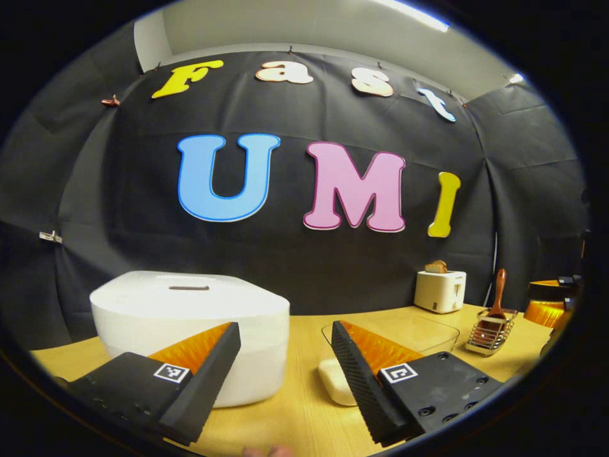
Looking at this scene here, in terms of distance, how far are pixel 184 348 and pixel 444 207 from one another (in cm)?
86.2

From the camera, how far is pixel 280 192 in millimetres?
573

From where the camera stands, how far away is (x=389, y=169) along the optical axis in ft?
2.032

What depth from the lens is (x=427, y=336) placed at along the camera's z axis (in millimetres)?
413

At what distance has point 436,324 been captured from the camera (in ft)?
1.626

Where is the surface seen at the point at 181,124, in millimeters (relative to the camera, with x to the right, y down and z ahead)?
(-414, -417, 522)

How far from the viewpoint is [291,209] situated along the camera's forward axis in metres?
0.582

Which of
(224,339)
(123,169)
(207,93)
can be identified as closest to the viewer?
(224,339)

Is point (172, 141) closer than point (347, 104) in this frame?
Yes

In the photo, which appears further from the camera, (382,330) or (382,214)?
(382,214)

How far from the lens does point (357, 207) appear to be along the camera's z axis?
60.9cm

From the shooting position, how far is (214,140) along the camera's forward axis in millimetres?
533

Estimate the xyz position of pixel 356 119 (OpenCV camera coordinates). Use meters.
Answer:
(0.195, -0.445, 0.620)

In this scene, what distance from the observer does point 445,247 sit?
0.695 metres

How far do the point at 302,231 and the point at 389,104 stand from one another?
709 mm

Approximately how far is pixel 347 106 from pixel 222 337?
0.816m

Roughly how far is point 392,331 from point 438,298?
0.263 metres

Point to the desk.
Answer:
(293, 419)
